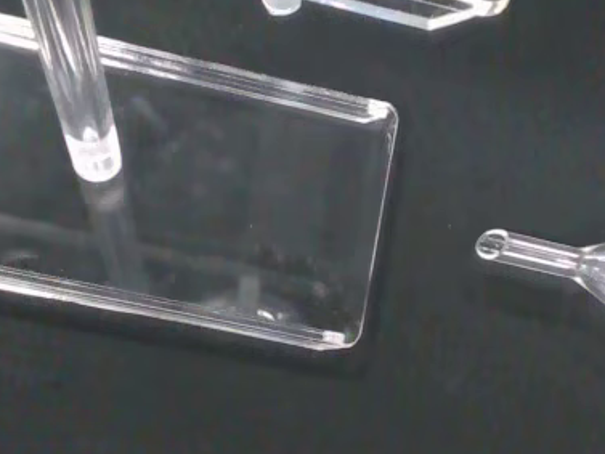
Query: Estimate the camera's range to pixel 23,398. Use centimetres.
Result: It's 32.0 centimetres away.
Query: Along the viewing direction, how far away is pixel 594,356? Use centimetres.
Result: Roughly 34.2 centimetres.
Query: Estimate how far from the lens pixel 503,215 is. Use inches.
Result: The depth is 14.2 inches.
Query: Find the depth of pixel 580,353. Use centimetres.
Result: Looks like 34.2 centimetres.
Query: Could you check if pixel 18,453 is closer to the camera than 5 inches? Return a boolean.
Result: false
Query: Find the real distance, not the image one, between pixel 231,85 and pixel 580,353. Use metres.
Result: I'd say 0.160 metres.
